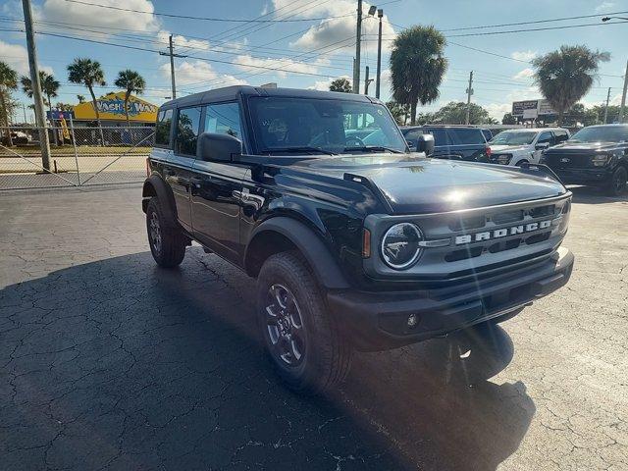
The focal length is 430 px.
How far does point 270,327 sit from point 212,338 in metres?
0.77

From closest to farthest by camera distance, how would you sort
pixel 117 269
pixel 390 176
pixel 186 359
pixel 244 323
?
1. pixel 390 176
2. pixel 186 359
3. pixel 244 323
4. pixel 117 269

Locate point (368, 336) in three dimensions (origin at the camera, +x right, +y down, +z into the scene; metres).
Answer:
(0.28, 0.51, 2.17)

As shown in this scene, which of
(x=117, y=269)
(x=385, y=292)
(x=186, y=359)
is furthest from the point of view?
(x=117, y=269)

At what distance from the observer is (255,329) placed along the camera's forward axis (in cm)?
372

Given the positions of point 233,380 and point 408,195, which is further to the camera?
point 233,380

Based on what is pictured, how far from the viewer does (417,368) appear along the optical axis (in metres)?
3.10

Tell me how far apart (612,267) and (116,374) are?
566 centimetres

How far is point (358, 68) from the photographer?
19.4 m

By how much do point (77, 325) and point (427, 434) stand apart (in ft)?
10.0

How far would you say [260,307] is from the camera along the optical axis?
3.06 metres

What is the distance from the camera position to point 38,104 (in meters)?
15.0

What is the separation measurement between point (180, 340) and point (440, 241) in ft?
7.57

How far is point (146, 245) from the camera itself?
648cm

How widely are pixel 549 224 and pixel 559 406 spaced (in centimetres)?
116

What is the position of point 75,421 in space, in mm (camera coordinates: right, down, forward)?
(-1393, 1084, 2492)

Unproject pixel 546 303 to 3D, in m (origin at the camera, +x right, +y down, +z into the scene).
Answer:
(2.29, 0.67, 4.22)

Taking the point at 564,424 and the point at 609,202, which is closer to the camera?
the point at 564,424

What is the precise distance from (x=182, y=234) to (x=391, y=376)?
10.1 ft

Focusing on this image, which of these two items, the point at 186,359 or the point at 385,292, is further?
the point at 186,359

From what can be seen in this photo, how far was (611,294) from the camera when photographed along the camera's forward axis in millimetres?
4457

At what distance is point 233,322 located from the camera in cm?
384

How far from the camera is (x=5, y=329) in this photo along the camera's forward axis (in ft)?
12.0
